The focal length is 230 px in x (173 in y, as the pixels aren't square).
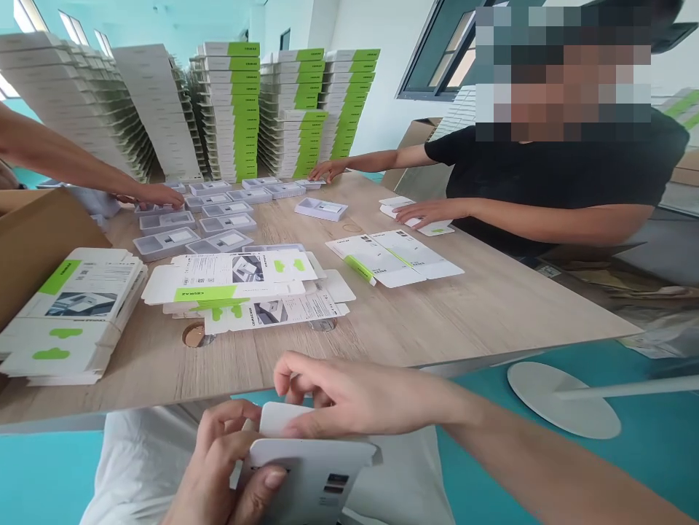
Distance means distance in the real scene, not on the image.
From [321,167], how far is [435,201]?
0.40 meters

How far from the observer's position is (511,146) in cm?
80.4

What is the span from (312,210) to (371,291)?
36.6 centimetres

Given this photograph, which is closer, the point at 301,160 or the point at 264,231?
the point at 264,231

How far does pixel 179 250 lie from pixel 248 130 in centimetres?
61.5

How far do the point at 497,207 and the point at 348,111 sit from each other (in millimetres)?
690

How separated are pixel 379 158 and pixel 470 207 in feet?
1.52

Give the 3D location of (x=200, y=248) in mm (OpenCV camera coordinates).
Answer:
(-318, -42, 426)

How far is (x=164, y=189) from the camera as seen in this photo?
433 millimetres

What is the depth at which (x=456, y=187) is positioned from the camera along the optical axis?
1008mm

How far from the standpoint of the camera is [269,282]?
0.32m

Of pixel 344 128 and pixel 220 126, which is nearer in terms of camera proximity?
pixel 220 126

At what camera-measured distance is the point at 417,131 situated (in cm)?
222.2

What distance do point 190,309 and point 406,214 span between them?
631 millimetres

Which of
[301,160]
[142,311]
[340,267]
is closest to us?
[142,311]

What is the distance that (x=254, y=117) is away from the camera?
0.66 m

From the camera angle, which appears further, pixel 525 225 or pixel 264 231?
pixel 525 225

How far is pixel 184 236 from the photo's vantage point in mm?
439

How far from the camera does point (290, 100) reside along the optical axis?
0.77m

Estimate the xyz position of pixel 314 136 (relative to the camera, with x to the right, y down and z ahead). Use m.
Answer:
(-0.122, -0.614, 0.839)

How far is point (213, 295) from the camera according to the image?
27.4 cm

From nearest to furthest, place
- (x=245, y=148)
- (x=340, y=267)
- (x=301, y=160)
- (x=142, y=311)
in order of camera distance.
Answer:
(x=142, y=311) → (x=340, y=267) → (x=245, y=148) → (x=301, y=160)

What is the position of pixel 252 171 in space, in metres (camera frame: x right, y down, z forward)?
(-0.353, -0.468, 0.797)
